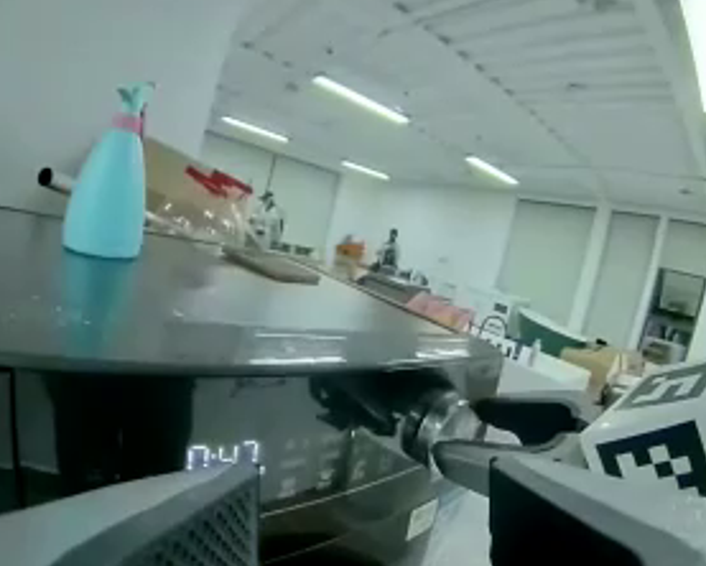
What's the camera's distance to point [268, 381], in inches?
7.9 inches.

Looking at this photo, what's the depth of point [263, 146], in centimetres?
Depth: 569.7 centimetres.

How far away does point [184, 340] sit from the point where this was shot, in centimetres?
About 20.6 centimetres from the camera.

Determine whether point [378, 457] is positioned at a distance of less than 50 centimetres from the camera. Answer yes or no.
Yes

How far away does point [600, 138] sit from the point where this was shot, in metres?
Its depth is about 3.523 metres.

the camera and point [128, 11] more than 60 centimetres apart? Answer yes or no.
Yes

